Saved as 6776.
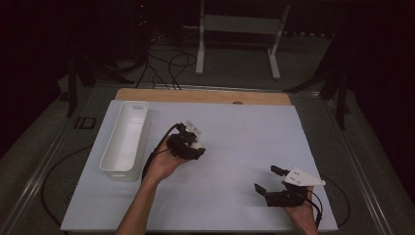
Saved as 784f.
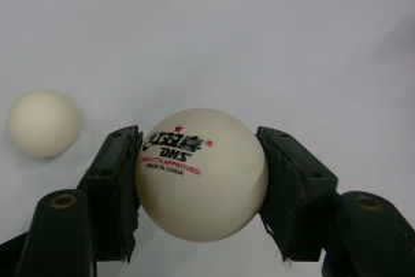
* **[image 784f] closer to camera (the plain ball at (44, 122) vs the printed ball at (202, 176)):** the printed ball
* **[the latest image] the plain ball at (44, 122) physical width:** 3.8 cm
